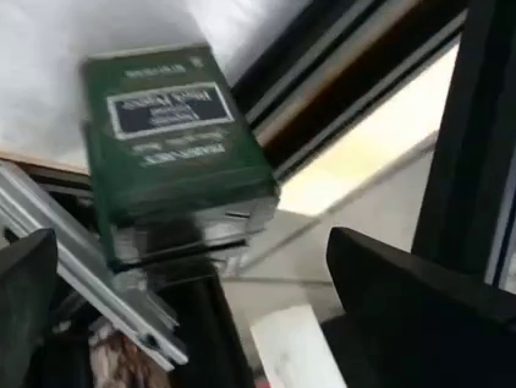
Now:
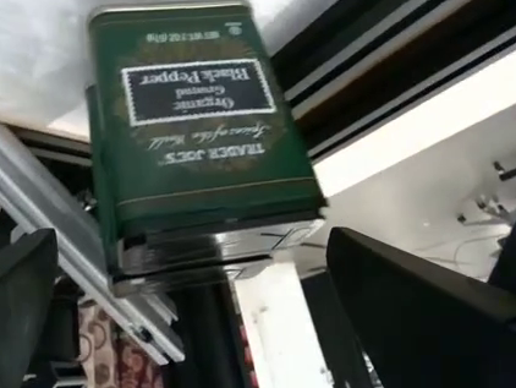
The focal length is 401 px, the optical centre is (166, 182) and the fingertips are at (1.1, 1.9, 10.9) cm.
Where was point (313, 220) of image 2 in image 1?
[269, 199]
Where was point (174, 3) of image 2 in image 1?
[147, 48]
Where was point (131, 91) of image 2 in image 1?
[115, 113]
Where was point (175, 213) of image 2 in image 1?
[156, 199]
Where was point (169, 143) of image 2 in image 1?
[148, 149]
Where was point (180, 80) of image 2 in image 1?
[153, 102]
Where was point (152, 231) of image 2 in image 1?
[138, 214]
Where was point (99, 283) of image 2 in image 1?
[102, 293]
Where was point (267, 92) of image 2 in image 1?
[224, 106]
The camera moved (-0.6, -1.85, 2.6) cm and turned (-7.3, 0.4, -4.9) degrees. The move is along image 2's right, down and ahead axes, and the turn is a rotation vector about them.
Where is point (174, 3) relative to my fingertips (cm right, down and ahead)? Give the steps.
Same point in image 1: (147, 48)
Lens distortion: small
Corrected for the turn = (147, 48) rotated by (7.3, -0.4, 4.9) degrees = (158, -13)
Parallax in x = 158 - 174 = -16 px
Pixels from centre = 158 - 166 = -8 px
Depth = (focal length * move right - pixels from centre * move ahead) / parallax = (401 * (-0.6) - (-8) * 2.6) / (-16) = (-240.6 - (-20.8)) / (-16) = -219.8 / (-16) = 13.7 cm
Right of the camera = (x - centre x) * depth / focal length = (174 - 166) * 13.7 / 401 = 0.3 cm
Down from the camera = (y - centre y) * depth / focal length = (3 - 182) * 13.7 / 401 = -6.1 cm
From the fingertips = (right, down, depth) - fingertips = (0.3, -6.1, 13.7) - (1.1, 1.9, 10.9) = (-0.8, -8.0, 2.8) cm
Is that point where the fingertips would close? no
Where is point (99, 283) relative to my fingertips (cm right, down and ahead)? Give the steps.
Same point in image 1: (102, 293)
Lens distortion: small
Corrected for the turn = (102, 293) rotated by (7.3, -0.4, 4.9) degrees = (94, 234)
Parallax in y = 234 - 283 = -49 px
Pixels from centre = 234 - 182 = 52 px
Depth = (focal length * move down - pixels from centre * move ahead) / parallax = (401 * (-1.85) - 52 * 2.6) / (-49) = (-741.85 - 135.2) / (-49) = -877.05 / (-49) = 17.9 cm
Right of the camera = (x - centre x) * depth / focal length = (99 - 166) * 17.9 / 401 = -3.0 cm
Down from the camera = (y - centre y) * depth / focal length = (283 - 182) * 17.9 / 401 = 4.5 cm
From the fingertips = (right, down, depth) - fingertips = (-3.0, 4.5, 17.9) - (1.1, 1.9, 10.9) = (-4.1, 2.6, 7.0) cm
Is that point where the fingertips would close? no
